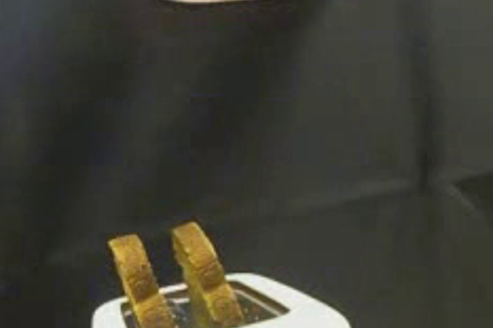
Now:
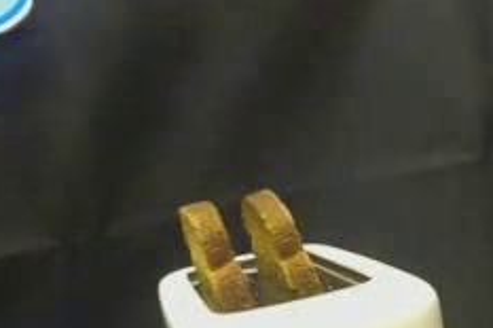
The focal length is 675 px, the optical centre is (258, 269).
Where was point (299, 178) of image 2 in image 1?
[234, 208]
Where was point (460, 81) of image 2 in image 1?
[394, 108]
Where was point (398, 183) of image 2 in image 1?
[332, 210]
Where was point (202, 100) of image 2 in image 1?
[137, 130]
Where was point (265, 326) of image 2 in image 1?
out of view
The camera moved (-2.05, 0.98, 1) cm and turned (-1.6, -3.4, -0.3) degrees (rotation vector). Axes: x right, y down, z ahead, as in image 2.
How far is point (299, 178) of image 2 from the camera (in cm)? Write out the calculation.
Same point in image 1: (234, 208)
Lens distortion: too large to triangulate
Depth ≈ 52.2 cm
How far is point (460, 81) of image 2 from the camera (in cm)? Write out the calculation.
Same point in image 1: (394, 108)
Lens distortion: too large to triangulate
Depth ≈ 53.0 cm
